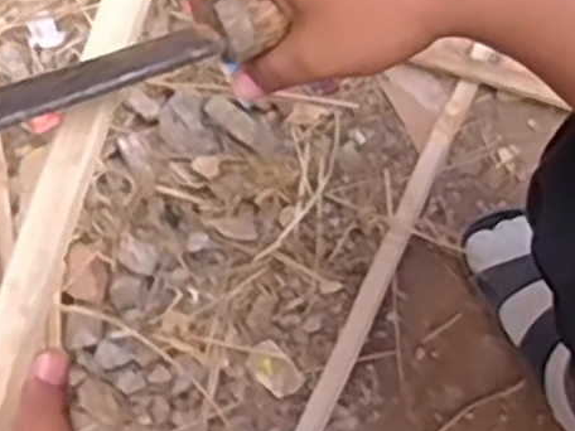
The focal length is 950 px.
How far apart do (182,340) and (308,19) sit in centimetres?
49.1

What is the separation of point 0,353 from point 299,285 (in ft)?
1.53

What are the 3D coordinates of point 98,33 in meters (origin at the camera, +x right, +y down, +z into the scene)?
(-0.082, -0.081, 0.433)

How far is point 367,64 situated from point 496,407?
0.51 meters

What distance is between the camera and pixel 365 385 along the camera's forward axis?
0.84 meters

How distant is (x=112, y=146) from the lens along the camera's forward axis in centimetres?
91.0

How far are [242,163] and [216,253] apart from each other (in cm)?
8.5

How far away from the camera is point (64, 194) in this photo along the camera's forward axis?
16.51 inches

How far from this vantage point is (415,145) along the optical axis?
0.88 m

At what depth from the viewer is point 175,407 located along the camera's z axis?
2.750 feet

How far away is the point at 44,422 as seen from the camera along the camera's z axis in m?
0.40

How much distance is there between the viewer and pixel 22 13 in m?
0.95

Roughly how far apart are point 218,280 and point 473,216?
23.6cm

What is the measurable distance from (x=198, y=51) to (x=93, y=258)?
1.600 feet

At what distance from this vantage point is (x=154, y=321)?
0.86m

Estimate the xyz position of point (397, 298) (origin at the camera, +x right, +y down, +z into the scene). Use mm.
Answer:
(100, 74, 855)

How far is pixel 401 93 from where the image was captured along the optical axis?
0.88 m

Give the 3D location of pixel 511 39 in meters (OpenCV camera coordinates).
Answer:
(0.088, -0.069, 0.361)
